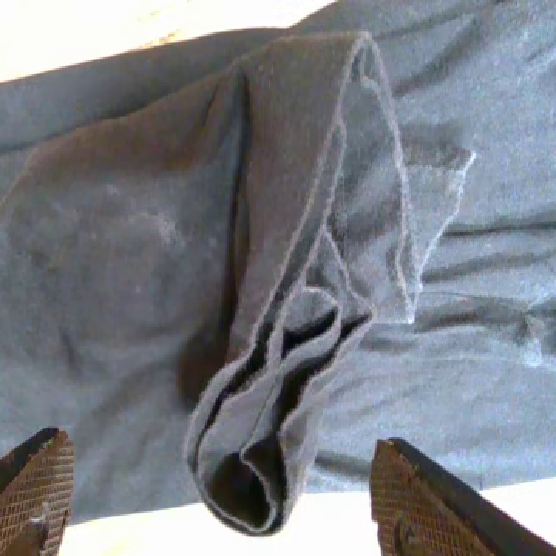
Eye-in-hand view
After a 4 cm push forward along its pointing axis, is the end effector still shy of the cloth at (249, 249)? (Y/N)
Y
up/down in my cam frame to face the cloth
Up
